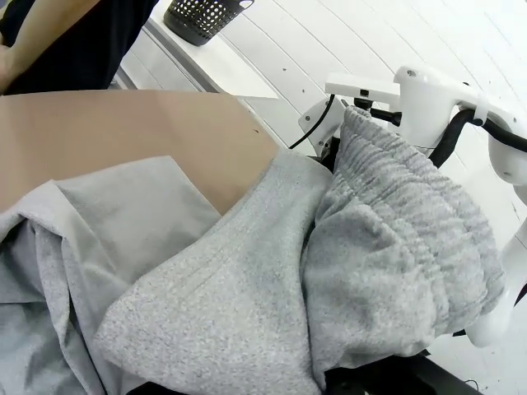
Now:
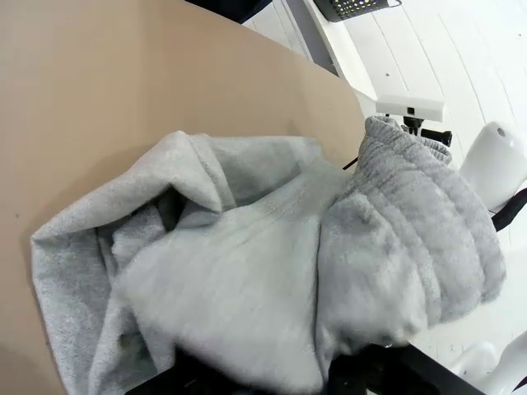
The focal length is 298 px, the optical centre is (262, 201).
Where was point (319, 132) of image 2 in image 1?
[184, 145]
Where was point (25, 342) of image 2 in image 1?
out of view
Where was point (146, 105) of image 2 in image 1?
[11, 177]
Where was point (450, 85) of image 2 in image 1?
[346, 54]
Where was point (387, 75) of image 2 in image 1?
[284, 70]
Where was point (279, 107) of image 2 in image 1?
[131, 140]
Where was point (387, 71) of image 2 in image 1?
[283, 66]
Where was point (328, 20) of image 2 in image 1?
[197, 46]
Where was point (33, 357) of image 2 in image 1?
out of view
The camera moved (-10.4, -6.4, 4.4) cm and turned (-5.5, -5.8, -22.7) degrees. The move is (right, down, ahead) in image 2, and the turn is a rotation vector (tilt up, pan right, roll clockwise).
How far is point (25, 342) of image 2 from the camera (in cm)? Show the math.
In image 1: out of view, so can't triangulate
Depth by eye: about 8.4 cm
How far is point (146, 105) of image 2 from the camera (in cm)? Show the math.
In image 1: (11, 177)
Lens distortion: too large to triangulate
Depth by eye: about 17.0 cm
